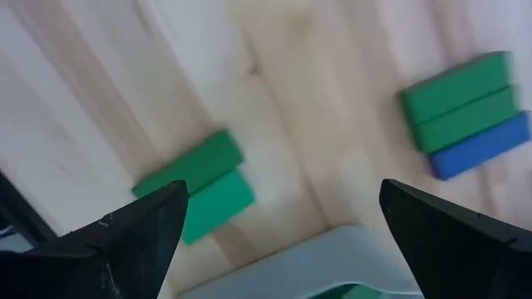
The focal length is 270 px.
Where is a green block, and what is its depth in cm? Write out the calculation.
Position in the image: (213, 159)
Edges: (178, 158), (198, 189)
Apparent size = √((198 − 178)² + (189 − 158)²) = 37 px
Actual size ≈ 2.5 cm
Distance = focal length × actual size / apparent size = 270 × 2.5 / 37 = 18.2 cm
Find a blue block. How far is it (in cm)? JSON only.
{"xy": [495, 140], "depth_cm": 19.5}
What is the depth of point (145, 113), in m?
0.18
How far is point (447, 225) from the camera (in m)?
0.07
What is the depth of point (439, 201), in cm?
8.5
